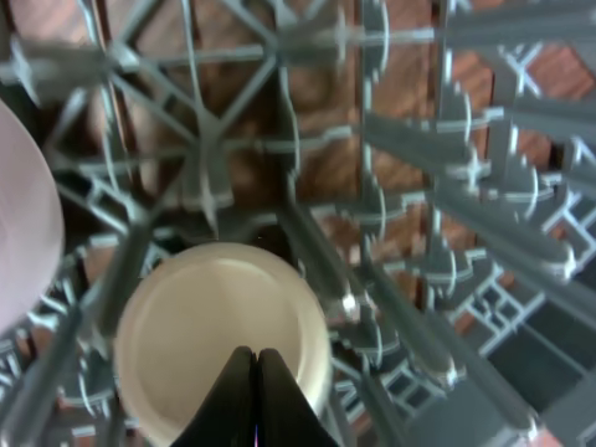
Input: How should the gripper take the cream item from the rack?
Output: Grip its rim gently, avoiding the tines
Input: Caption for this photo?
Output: A dark gripper reaches towards a pale round item in a grey dish rack.
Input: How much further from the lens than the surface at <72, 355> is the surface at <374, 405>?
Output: 6.3 centimeters
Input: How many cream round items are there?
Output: One
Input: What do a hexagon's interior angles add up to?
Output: The interior angles of a hexagon add up to 720 degrees.
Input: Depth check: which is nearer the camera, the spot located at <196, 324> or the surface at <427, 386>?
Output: the spot located at <196, 324>
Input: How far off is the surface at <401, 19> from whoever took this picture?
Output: 18.2 centimeters
